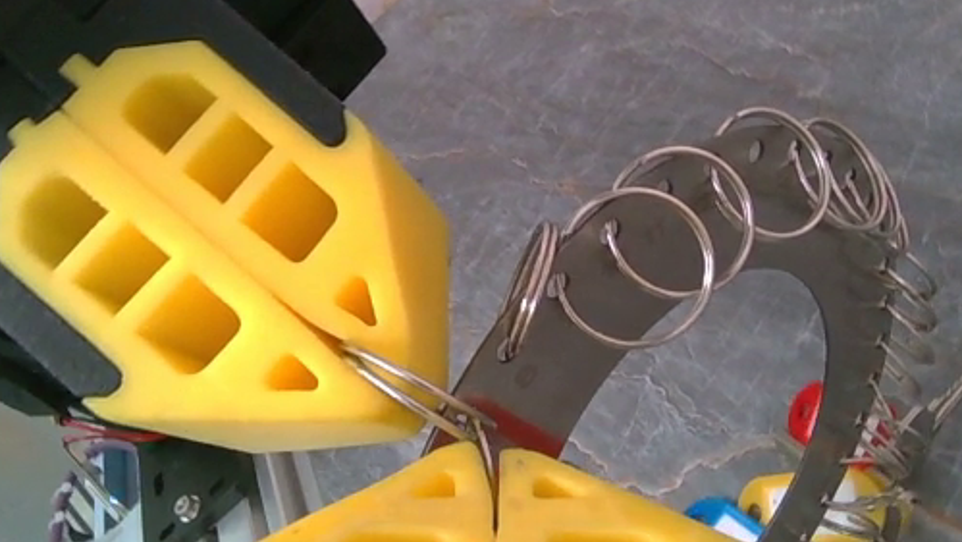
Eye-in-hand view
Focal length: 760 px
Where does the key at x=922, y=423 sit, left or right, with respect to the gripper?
right
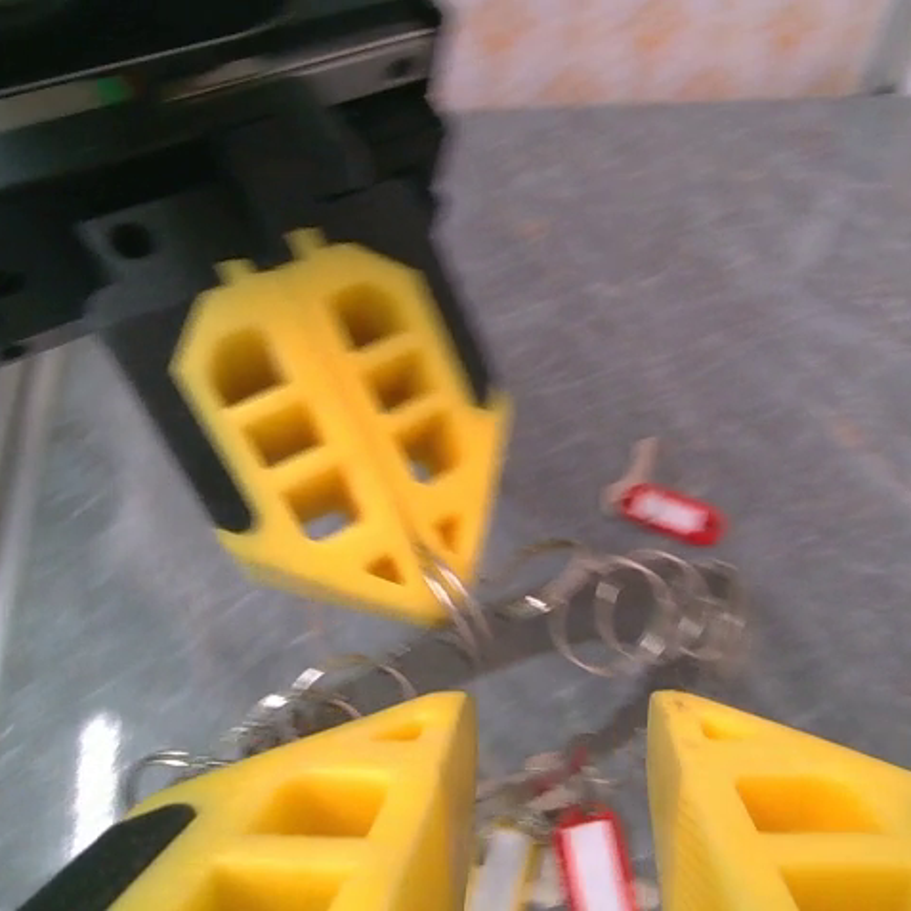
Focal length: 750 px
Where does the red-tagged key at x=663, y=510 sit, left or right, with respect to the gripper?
right
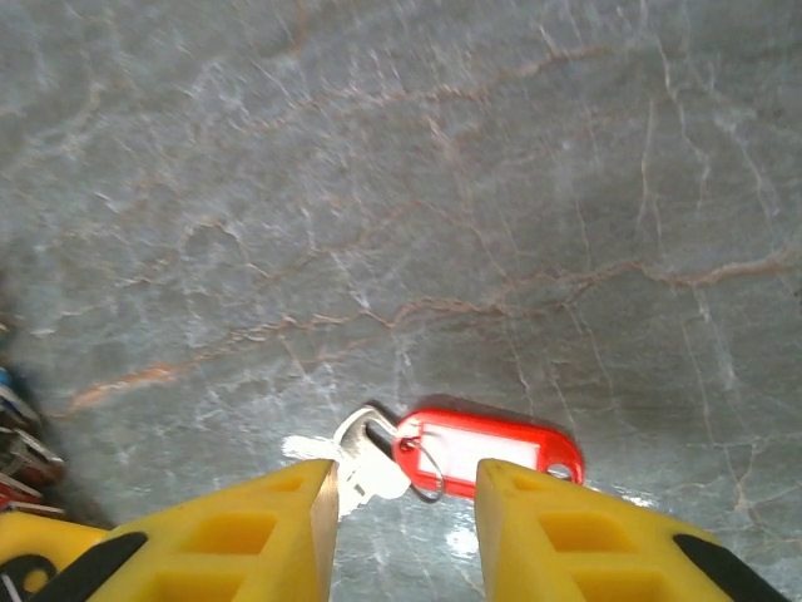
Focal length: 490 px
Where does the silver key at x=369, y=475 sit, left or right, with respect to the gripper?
left
